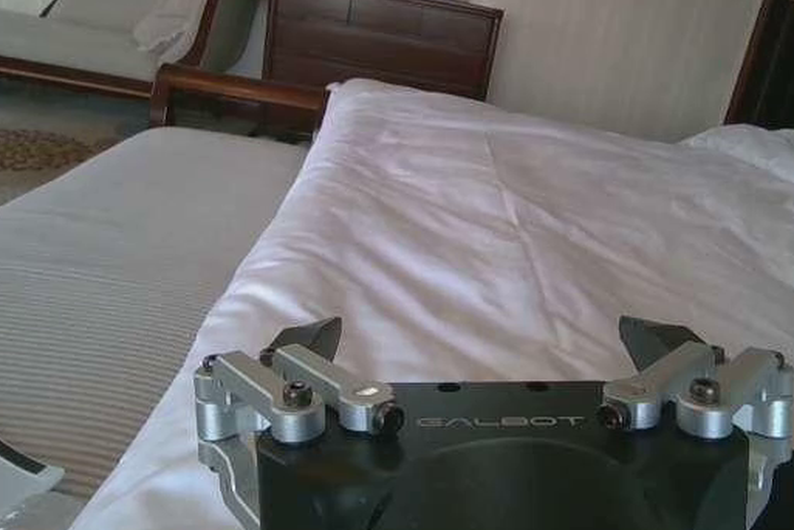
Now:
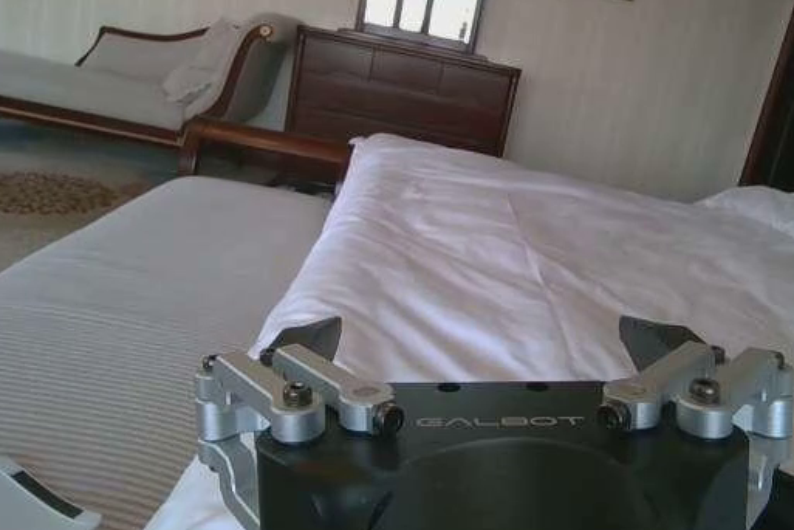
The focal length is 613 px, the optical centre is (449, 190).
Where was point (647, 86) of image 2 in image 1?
[632, 25]
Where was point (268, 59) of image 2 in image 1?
[242, 5]
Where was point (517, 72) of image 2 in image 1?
[500, 13]
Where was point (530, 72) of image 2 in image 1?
[512, 12]
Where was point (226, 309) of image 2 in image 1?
[198, 260]
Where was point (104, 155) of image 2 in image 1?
[77, 109]
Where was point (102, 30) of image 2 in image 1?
out of view
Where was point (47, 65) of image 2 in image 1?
[10, 17]
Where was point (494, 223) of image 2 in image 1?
[471, 166]
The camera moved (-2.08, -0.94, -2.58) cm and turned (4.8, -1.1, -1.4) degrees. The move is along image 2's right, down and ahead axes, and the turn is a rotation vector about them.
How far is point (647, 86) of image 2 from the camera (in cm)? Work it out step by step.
Match in image 1: (632, 25)
Lens distortion: small
Without the rotation = (632, 25) rotated by (-4.8, 1.1, 1.4) degrees = (645, 83)
Shift in y = 83 - 86 = -3 px, too small to triangulate
Depth ~ 363.0 cm
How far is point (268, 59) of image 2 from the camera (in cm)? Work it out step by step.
Match in image 1: (242, 5)
Lens distortion: small
Without the rotation = (242, 5) rotated by (-4.8, 1.1, 1.4) degrees = (263, 56)
Shift in x = 263 - 268 = -5 px, too small to triangulate
Depth ~ 308.9 cm
